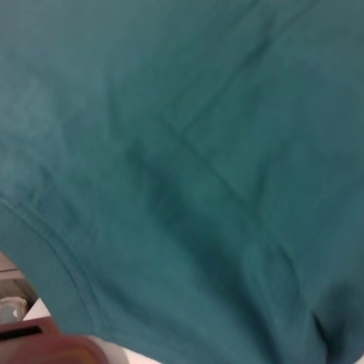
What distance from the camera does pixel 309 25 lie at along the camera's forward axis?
0.792ft

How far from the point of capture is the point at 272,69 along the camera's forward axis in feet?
0.809

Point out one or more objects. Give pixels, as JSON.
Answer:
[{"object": "shirt", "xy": [223, 151]}]

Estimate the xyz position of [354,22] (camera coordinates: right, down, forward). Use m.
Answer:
(0.087, -0.081, 0.231)

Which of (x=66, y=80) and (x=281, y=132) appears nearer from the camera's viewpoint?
(x=281, y=132)

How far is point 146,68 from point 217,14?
0.051 meters

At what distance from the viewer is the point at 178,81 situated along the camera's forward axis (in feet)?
0.871

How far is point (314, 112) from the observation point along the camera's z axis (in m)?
0.234

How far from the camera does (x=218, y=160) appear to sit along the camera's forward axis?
248mm

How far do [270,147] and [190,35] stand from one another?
0.270 feet

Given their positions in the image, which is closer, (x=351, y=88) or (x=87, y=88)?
(x=351, y=88)

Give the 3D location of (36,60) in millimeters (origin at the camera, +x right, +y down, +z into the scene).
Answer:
(-94, -78, 306)

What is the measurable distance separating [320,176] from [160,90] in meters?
0.104

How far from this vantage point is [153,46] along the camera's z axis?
0.272m

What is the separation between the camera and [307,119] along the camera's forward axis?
0.771ft

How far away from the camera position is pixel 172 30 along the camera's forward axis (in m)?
0.269

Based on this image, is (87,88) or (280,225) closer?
(280,225)

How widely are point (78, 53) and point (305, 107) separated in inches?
5.73
